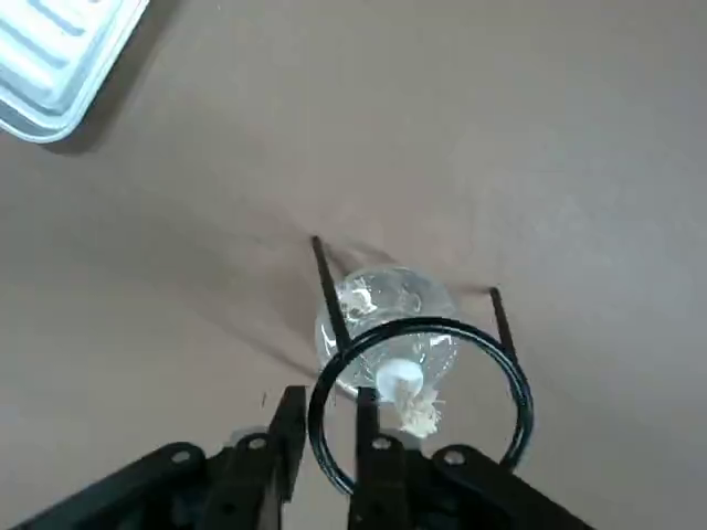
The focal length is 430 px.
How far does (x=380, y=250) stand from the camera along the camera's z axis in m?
0.265

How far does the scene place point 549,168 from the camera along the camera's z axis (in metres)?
0.255

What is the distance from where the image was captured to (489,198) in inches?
10.19

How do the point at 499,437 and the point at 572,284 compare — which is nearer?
the point at 572,284

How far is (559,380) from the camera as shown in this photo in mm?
288

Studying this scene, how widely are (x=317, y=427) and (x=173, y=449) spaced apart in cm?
5.7

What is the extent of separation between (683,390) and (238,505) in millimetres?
327

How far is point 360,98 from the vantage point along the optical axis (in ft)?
0.802

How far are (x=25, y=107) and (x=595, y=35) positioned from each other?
1.058 feet

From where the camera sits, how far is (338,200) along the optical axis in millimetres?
258

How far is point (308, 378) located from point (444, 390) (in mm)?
92

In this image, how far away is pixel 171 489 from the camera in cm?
9.7

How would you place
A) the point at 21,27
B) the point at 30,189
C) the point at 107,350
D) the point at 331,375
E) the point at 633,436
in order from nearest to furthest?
the point at 331,375 → the point at 21,27 → the point at 30,189 → the point at 107,350 → the point at 633,436

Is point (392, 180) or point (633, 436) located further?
point (633, 436)

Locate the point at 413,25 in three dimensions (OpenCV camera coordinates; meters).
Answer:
(0.032, -0.136, 0.236)

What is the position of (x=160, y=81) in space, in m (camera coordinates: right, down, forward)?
(-0.110, -0.107, 0.240)

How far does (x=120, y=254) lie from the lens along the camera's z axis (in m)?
0.263
